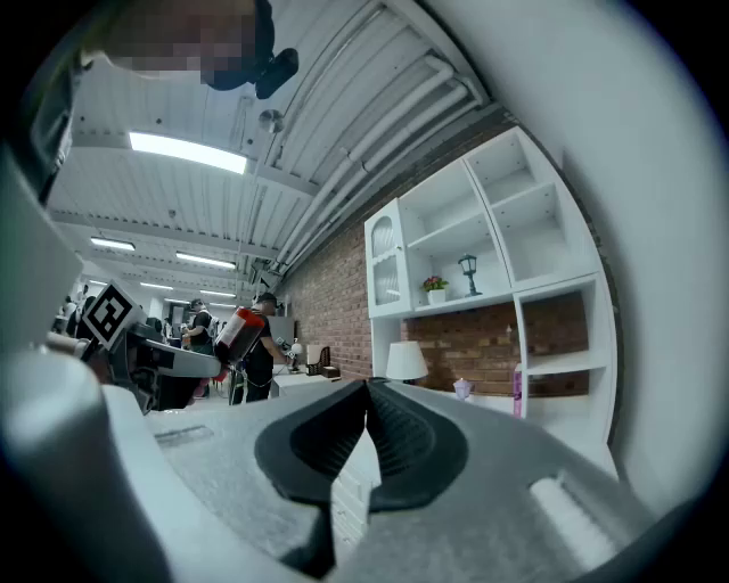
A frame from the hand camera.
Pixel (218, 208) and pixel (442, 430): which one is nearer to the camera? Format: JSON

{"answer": "pixel (442, 430)"}

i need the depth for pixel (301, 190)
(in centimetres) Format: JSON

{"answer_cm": 175}

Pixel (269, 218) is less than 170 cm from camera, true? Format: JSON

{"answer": false}

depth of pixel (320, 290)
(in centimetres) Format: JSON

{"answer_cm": 229}

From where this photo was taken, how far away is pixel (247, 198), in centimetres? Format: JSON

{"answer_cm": 190}

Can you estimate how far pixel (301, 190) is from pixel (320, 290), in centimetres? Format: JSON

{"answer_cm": 128}

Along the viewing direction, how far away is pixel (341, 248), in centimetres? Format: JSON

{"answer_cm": 202}

